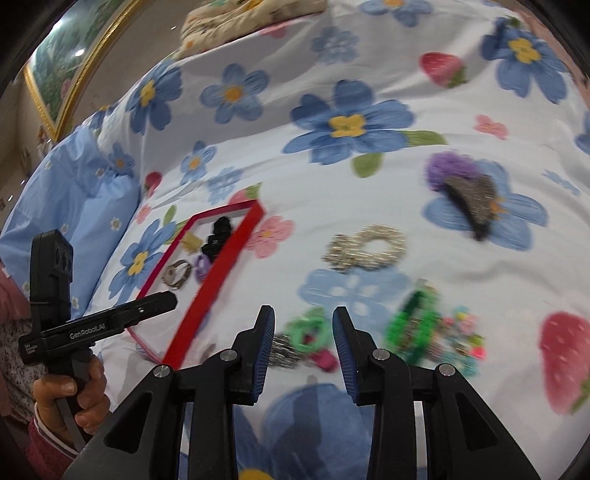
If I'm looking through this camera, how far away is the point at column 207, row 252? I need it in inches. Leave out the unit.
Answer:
13.9
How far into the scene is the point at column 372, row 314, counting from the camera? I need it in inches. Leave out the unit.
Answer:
7.6
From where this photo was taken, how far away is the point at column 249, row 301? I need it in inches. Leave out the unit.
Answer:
10.4
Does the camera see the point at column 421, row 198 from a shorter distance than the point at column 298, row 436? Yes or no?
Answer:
no
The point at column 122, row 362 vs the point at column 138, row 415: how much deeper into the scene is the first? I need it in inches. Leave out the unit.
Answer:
7.4
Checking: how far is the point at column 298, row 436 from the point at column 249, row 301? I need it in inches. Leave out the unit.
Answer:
6.7
